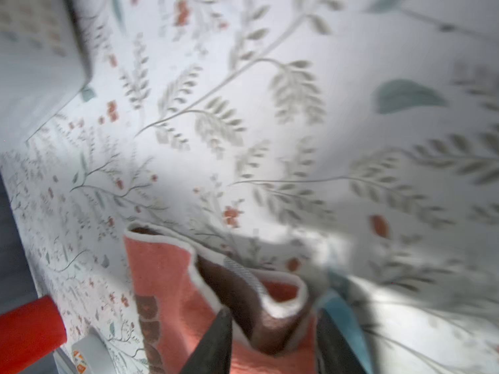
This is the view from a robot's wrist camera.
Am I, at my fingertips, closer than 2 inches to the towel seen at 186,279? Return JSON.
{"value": false}
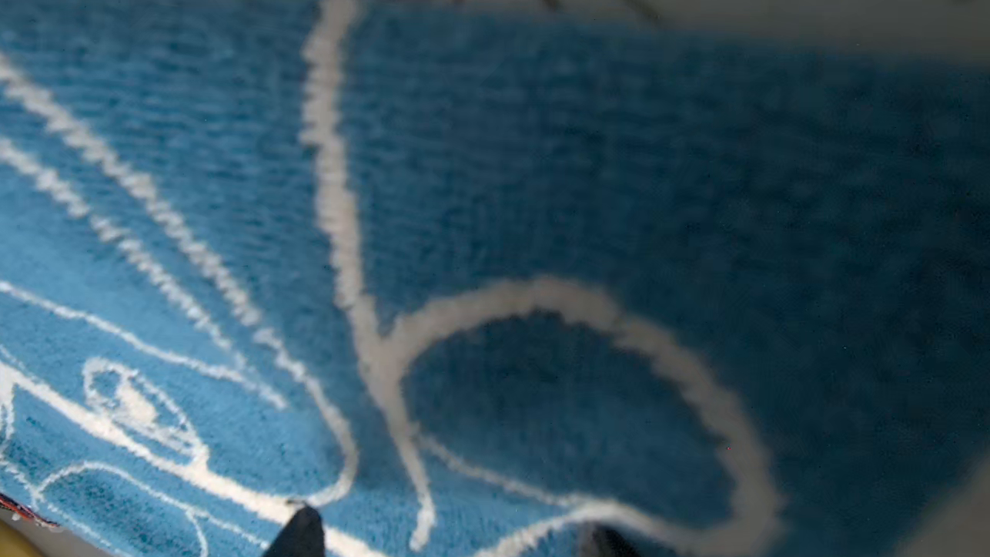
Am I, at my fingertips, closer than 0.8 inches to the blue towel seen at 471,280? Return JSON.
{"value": false}
